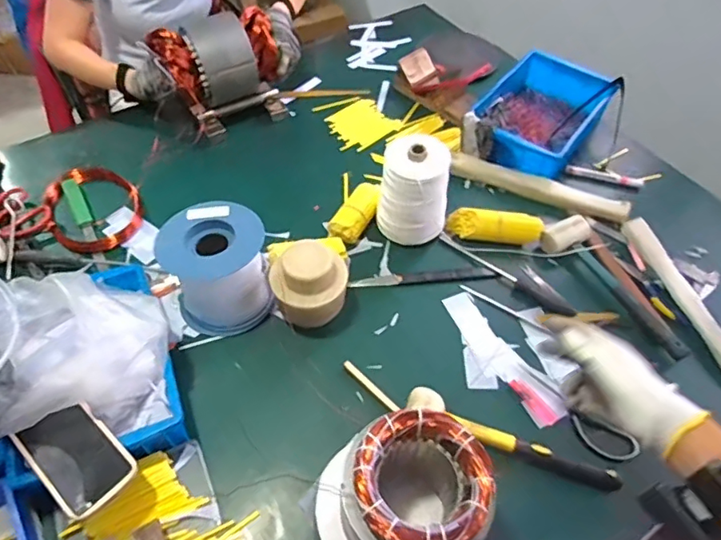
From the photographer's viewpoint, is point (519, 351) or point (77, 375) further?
point (519, 351)

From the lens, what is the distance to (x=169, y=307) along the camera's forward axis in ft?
2.861

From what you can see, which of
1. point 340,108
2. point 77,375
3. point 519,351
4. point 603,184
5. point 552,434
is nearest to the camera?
point 77,375

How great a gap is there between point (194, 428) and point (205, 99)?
0.659 m

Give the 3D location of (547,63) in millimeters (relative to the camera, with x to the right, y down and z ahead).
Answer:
(413, -455, 1187)

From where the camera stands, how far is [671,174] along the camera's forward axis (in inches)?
41.11

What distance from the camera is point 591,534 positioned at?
28.02 inches

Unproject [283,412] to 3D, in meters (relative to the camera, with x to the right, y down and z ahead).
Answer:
(-0.111, 0.206, 0.777)

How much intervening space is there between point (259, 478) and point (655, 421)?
483mm

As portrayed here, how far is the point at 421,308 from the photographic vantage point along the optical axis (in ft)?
2.849

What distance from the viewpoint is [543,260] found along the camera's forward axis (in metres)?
0.953

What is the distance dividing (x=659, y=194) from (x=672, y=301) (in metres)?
0.247

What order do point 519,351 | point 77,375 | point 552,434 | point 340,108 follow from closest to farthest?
1. point 77,375
2. point 552,434
3. point 519,351
4. point 340,108

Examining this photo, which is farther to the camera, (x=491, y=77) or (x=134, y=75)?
(x=491, y=77)

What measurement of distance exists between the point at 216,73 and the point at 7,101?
6.092 feet

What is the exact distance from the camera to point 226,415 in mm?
763

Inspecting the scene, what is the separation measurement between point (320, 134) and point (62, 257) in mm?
551

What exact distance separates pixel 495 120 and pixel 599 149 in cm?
26.3

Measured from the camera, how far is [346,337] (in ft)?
2.734

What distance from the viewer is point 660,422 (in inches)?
19.73

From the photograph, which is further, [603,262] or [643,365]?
[603,262]

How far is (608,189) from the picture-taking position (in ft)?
3.384

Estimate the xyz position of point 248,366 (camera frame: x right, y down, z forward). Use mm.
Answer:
(-168, 144, 807)
